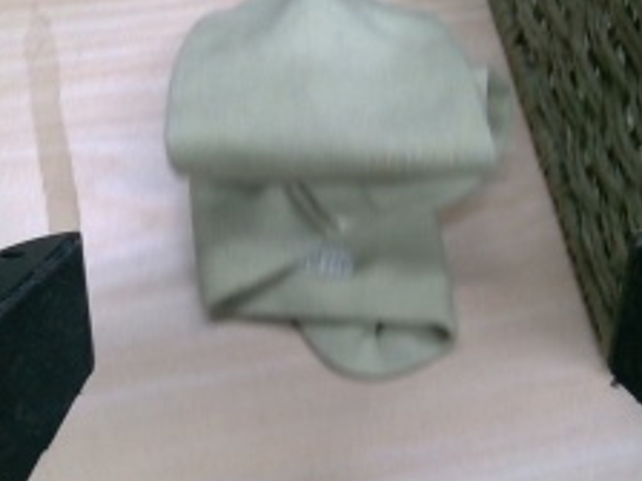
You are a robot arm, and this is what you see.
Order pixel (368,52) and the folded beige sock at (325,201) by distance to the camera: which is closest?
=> Pixel (368,52), it seems.
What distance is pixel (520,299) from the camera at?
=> It's about 19 centimeters away.
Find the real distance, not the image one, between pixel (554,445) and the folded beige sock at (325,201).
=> It comes to 10 centimeters.
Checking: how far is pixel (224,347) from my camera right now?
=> 18 centimeters, roughly.
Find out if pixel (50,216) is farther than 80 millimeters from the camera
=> yes
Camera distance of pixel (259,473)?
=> Around 17 centimeters.
